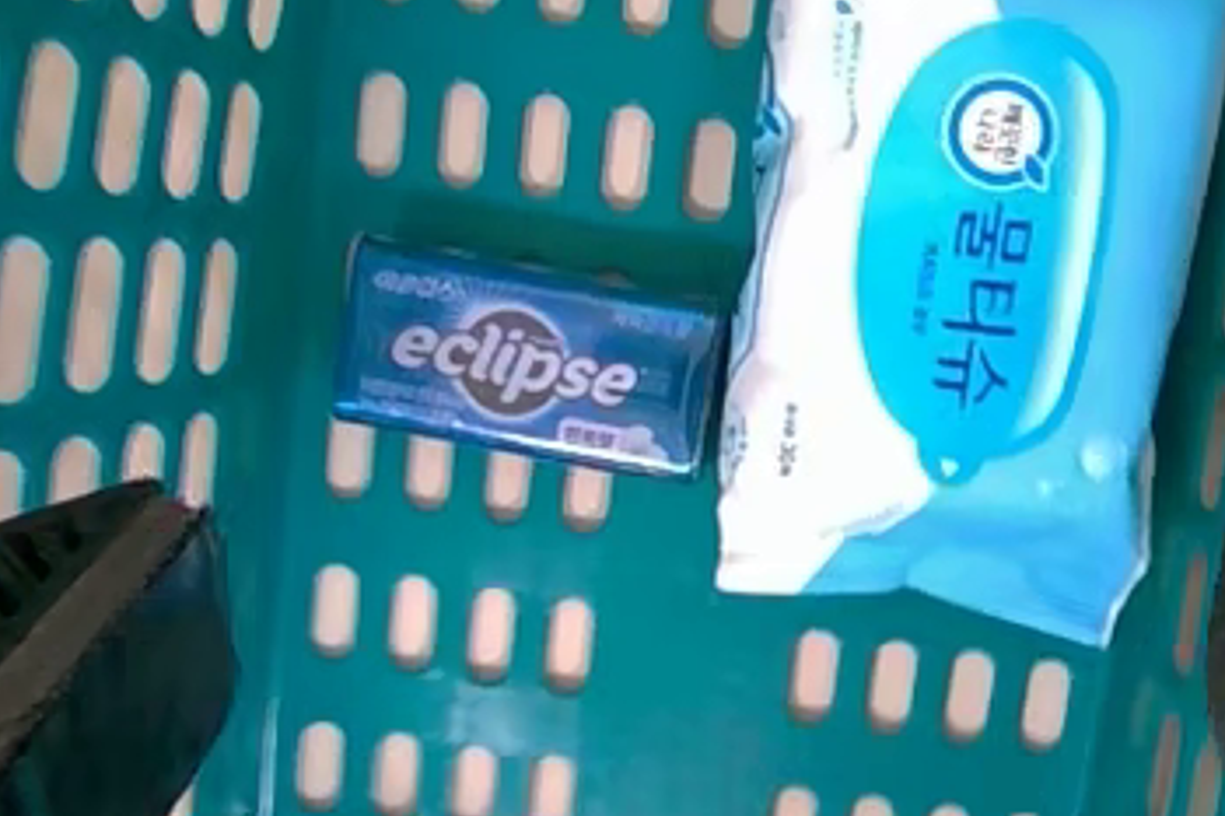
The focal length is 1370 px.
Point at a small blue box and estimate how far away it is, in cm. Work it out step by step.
Pixel: (460, 348)
Edge pixels: (345, 326), (710, 394)
Apparent span = √((710 − 345)² + (394 − 326)²) = 371 px
Real span ≈ 7.6 cm
Distance = focal length × real span ÷ apparent span = 1370 × 7.6 ÷ 371 = 28.1 cm
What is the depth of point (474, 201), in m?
0.30
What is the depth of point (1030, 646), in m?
0.31
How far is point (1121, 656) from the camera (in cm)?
30.9
